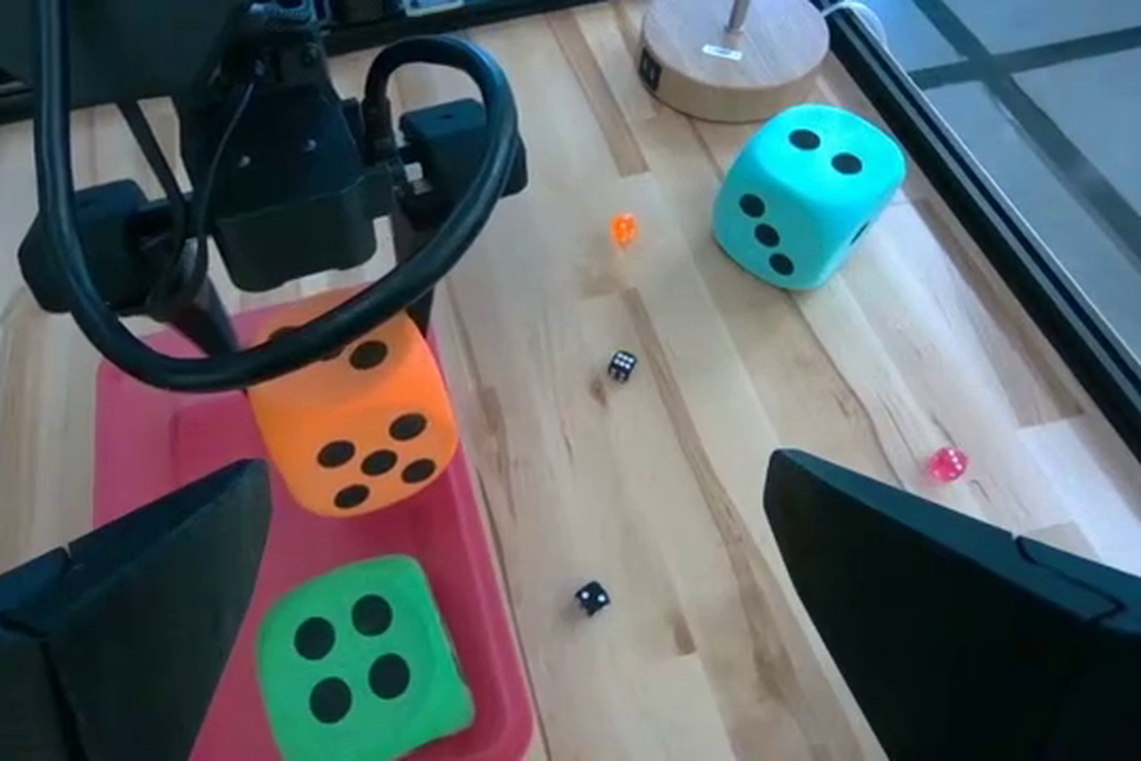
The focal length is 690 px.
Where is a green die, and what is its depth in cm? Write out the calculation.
Location: (368, 696)
Opposite edges: (265, 701), (445, 632)
Span in pixels = sqrt((445 - 265)^2 + (701 - 632)^2) = 193 px
Actual span: about 7.8 cm
Depth = focal length * actual span / span in pixels = 690 * 7.8 / 193 = 27.9 cm
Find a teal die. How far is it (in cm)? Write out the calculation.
Location: (818, 170)
Opposite edges: (744, 147), (860, 235)
Span in pixels = sqrt((860 - 744)^2 + (235 - 147)^2) = 146 px
Actual span: about 8.3 cm
Depth = focal length * actual span / span in pixels = 690 * 8.3 / 146 = 39.2 cm
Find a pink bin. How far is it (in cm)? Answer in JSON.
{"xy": [170, 434], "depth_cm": 42.6}
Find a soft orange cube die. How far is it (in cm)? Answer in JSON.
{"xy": [362, 383], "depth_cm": 23.0}
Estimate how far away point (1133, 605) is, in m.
0.060
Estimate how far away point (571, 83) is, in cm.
55.7
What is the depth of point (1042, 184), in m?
1.531
